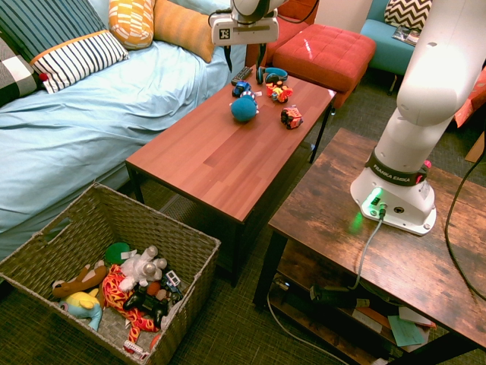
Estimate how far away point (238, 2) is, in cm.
67.5
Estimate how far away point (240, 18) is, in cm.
81.0
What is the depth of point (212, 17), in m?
0.828
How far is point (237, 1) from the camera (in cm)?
67.4
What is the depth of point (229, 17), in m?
0.832
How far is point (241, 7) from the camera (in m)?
0.677
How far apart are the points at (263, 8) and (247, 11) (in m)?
0.038
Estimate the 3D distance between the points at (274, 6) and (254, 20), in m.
0.058
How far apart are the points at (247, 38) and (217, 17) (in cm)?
10.3
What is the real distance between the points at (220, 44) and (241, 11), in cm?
20.4
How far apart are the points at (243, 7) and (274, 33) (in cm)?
22.9
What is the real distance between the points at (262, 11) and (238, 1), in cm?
5.9
